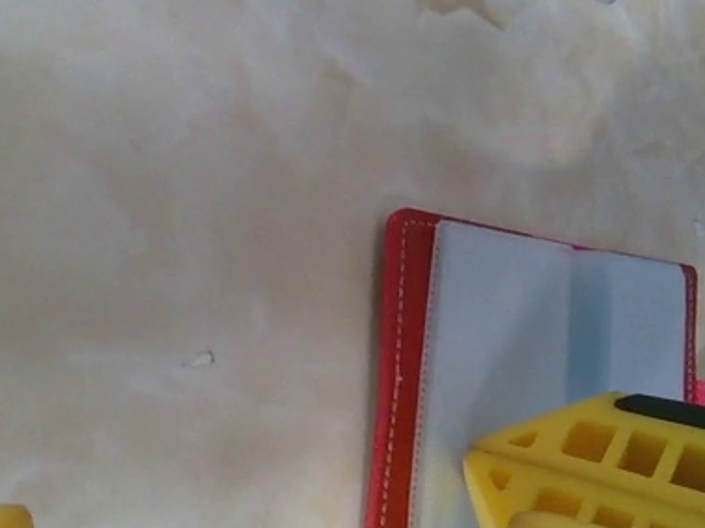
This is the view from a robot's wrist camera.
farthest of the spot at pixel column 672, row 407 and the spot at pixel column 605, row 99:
spot at pixel column 605, row 99
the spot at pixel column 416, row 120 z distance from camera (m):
0.19
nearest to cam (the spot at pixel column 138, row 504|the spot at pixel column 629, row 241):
spot at pixel column 138, row 504
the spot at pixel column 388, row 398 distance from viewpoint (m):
0.17
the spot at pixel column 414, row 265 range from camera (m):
0.18
